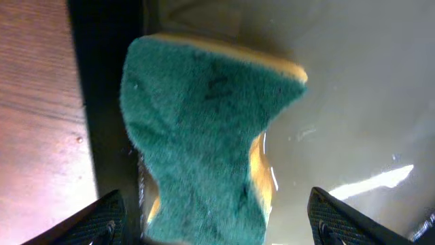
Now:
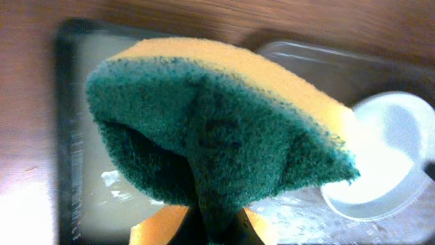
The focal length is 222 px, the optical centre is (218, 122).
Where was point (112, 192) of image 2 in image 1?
hidden
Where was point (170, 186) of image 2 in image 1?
moved
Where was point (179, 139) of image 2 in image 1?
moved
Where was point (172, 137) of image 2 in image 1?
moved
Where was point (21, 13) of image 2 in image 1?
out of view
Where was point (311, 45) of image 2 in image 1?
out of view
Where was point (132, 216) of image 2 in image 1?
hidden
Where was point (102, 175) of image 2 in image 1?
hidden
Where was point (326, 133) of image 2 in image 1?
moved
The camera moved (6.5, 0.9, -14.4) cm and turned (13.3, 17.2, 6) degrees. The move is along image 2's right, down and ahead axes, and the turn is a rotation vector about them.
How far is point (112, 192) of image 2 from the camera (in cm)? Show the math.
Same point in image 1: hidden, so can't triangulate
Estimated depth ≈ 27.3 cm
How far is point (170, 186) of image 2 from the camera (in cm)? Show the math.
Same point in image 1: it moved, so can't triangulate
Estimated depth ≈ 7.5 cm
